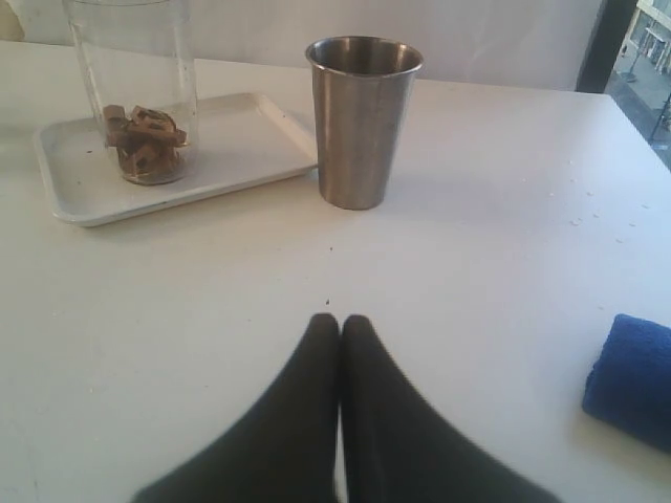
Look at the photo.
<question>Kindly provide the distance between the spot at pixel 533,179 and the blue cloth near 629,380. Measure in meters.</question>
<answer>0.278 m.</answer>
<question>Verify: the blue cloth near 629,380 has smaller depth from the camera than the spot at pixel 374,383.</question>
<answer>No.</answer>
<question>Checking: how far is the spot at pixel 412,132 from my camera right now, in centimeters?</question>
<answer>58.9 cm.</answer>
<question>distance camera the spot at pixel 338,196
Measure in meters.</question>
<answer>0.452 m.</answer>
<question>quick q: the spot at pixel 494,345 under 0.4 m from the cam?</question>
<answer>Yes.</answer>
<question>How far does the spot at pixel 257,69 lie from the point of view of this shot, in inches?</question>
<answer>29.1 in.</answer>
